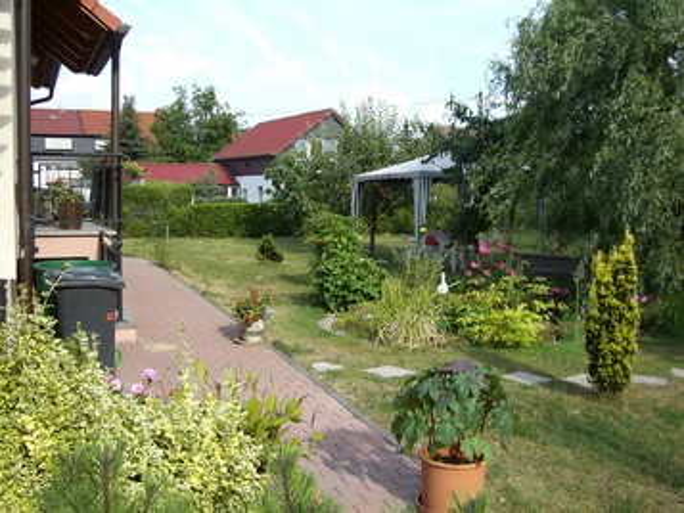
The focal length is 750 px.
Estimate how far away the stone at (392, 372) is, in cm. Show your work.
Endpoints: (364, 371), (414, 371)
Real size ≈ 44.0 cm
Size in pixels = 414 - 364 = 50 px
Depth = focal length * real size / size in pixels = 750 * 44.0 / 50 = 660.0 cm
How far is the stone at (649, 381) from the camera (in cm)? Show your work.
Endpoints: (631, 378), (668, 382)
Real size ≈ 38.4 cm
Size in pixels = sqrt((668 - 631)^2 + (382 - 378)^2) = 37 px
Depth = focal length * real size / size in pixels = 750 * 38.4 / 37 = 778.4 cm
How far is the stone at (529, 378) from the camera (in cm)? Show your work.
Endpoints: (503, 375), (550, 379)
Real size ≈ 47.8 cm
Size in pixels = sqrt((550 - 503)^2 + (379 - 375)^2) = 47 px
Depth = focal length * real size / size in pixels = 750 * 47.8 / 47 = 762.8 cm
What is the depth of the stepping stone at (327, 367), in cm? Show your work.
Endpoints: (311, 366), (343, 366)
Real size ≈ 33.8 cm
Size in pixels = 343 - 311 = 32 px
Depth = focal length * real size / size in pixels = 750 * 33.8 / 32 = 792.2 cm
